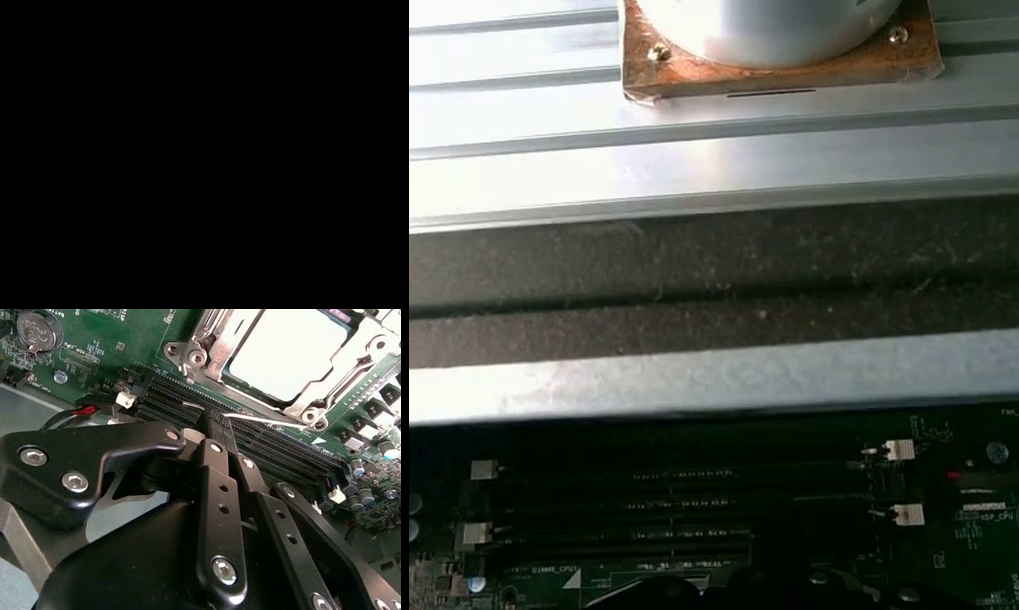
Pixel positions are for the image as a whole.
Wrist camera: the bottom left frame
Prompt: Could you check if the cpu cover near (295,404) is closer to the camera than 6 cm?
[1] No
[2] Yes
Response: 1

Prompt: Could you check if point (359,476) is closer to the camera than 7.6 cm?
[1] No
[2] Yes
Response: 1

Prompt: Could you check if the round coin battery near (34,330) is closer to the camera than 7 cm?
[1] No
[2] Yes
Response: 1

